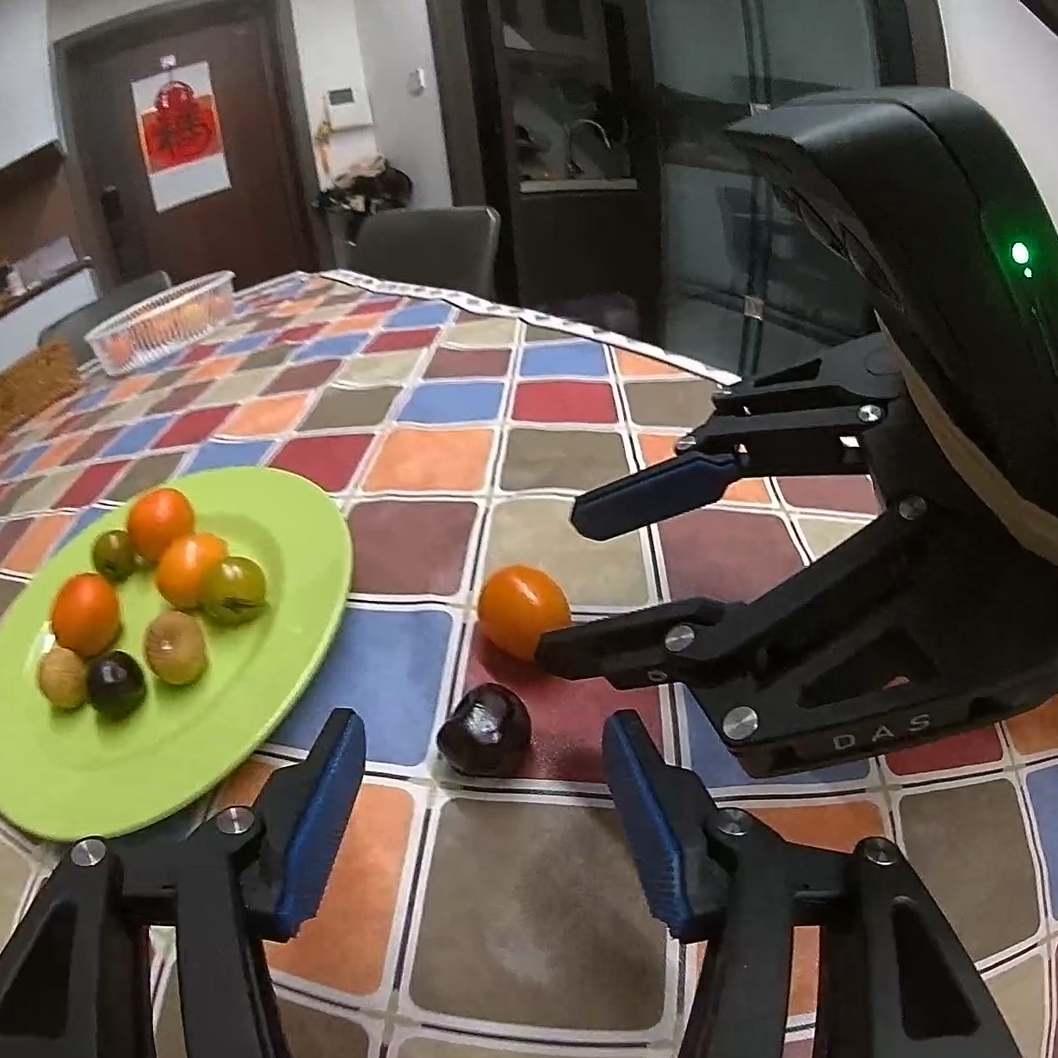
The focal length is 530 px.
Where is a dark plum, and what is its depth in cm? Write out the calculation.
Pixel: (485, 728)
Opposite edges: (461, 773), (518, 697)
Apparent size = √((518 − 461)² + (773 − 697)²) = 95 px
Physical size ≈ 2.9 cm
Distance = focal length × physical size ÷ apparent size = 530 × 2.9 ÷ 95 = 16.2 cm
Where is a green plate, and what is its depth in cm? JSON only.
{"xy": [281, 552], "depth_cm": 23.4}
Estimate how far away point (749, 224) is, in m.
0.92
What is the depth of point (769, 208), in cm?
85.6
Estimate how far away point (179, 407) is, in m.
0.44
